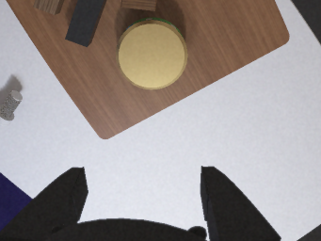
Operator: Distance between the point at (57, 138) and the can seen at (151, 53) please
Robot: 0.197 m
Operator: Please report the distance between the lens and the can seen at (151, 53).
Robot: 0.350 m
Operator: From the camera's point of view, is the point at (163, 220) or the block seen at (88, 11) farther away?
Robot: The point at (163, 220)
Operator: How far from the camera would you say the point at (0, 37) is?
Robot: 0.371 m
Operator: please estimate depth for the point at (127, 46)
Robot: 0.346 m
